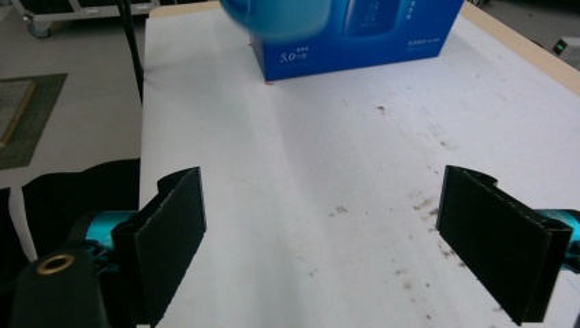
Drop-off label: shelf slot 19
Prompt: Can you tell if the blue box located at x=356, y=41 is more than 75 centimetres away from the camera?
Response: No.

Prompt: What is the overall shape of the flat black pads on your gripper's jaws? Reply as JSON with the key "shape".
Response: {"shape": "rectangular"}

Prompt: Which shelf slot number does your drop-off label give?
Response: Slot 19.

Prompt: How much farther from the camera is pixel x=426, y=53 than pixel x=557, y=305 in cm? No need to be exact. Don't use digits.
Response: Nineteen centimetres.

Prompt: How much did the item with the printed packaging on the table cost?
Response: Can't tell from a photo.

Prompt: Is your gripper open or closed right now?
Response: It's open.

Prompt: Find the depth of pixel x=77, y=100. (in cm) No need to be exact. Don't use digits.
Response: One hundred thirty centimetres.

